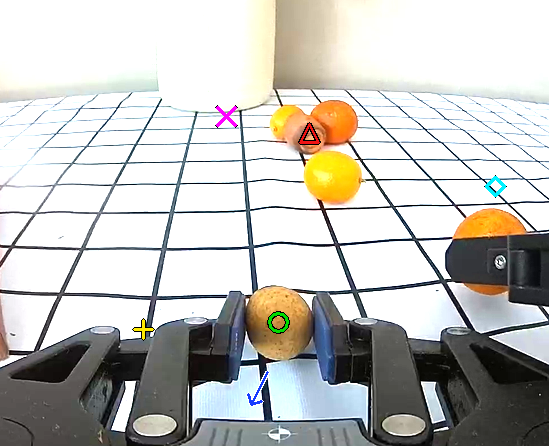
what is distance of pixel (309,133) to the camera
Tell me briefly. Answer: Around 33.4 cm.
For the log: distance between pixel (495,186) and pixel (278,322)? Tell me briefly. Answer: Somewhere around 25.1 cm.
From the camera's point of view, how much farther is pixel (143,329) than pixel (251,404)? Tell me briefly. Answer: Looks like 3.0 cm.
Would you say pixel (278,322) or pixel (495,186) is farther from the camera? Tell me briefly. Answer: That's pixel (495,186).
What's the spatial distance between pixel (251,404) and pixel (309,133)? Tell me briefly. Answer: About 23.7 cm.
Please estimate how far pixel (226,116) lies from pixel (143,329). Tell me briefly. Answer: Estimated: 30.3 cm.
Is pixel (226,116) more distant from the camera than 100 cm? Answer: no
